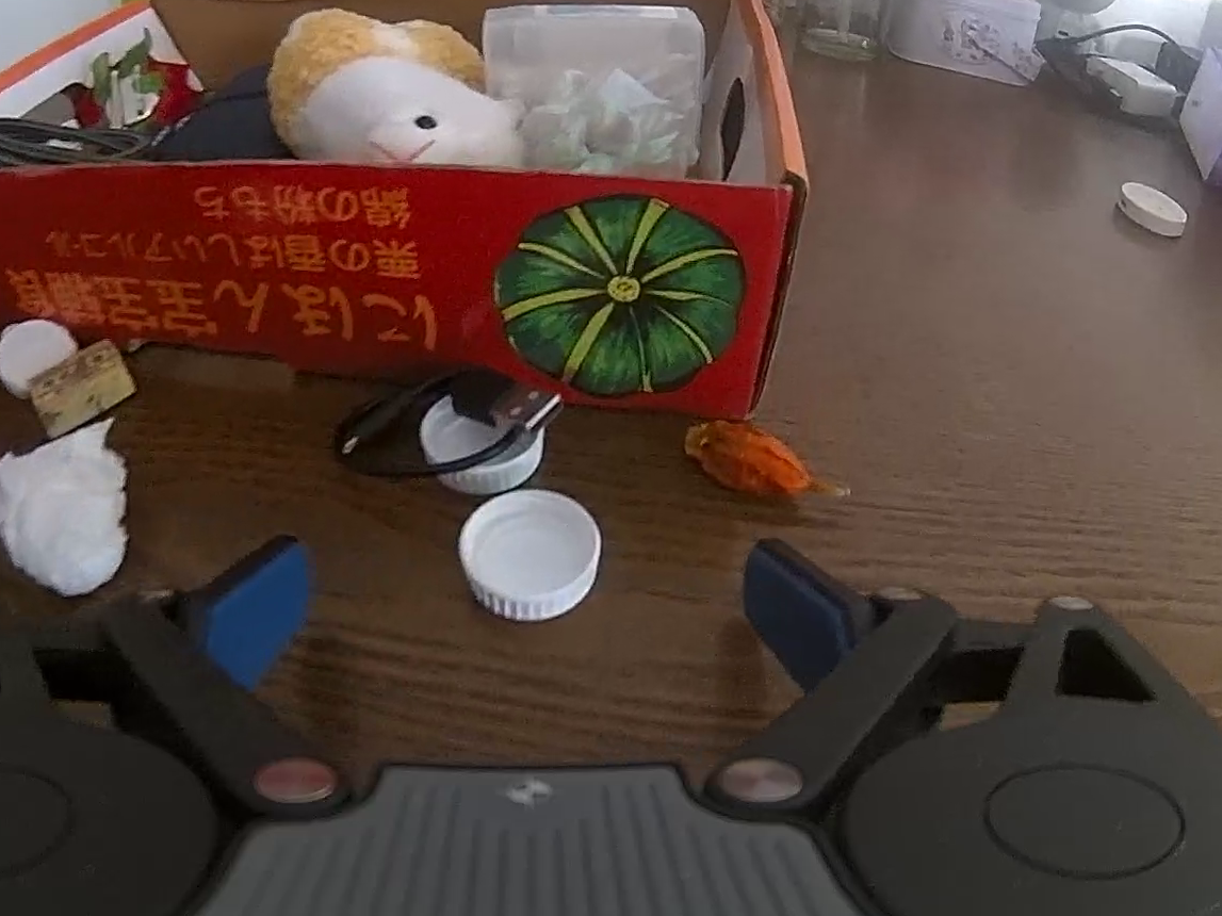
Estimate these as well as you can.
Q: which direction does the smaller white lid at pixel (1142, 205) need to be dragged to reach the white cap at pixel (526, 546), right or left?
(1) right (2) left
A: 2
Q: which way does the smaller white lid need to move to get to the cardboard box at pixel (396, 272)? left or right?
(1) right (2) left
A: 2
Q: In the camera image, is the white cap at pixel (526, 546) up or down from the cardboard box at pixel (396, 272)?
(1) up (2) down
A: 2
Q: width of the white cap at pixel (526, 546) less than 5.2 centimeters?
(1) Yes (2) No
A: 1
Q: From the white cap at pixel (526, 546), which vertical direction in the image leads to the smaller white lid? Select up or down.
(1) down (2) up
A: 2
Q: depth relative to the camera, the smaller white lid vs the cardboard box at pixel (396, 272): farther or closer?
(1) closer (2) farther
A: 2
